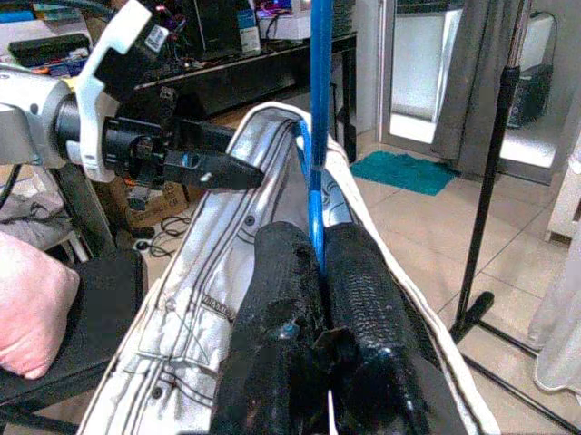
Of pixel <516, 334> and pixel <184, 165>, the one sitting further away is pixel <516, 334>.
Looking at pixel <135, 401> and pixel <473, 238>, what sits nearer the lens is pixel <135, 401>.
The range from the camera to pixel <196, 297> is 0.202 meters.
Of pixel <37, 359> and pixel <192, 327>, the camera is farther from pixel <37, 359>.
Straight-line distance, pixel <184, 165> to pixel <516, 334>: 1.120 meters.
